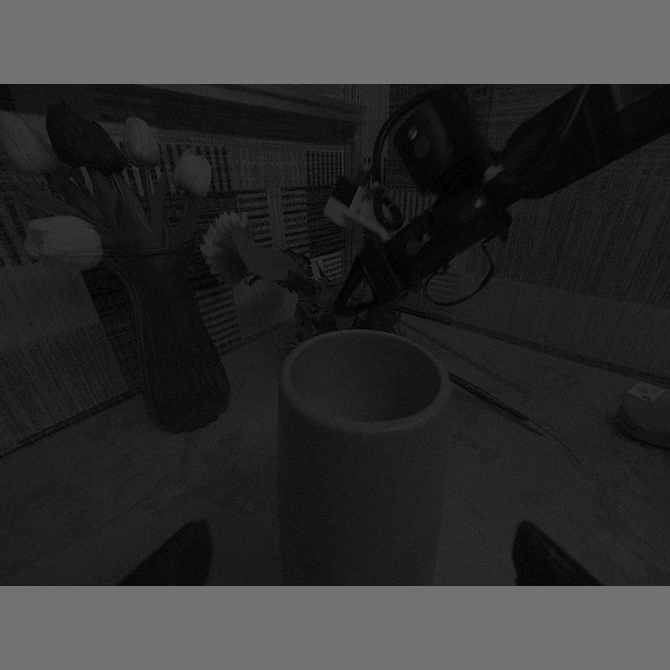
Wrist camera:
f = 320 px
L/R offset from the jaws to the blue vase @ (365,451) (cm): 0.3 to the right
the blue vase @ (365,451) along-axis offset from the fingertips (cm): 1.9
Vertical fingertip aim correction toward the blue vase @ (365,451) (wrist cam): up
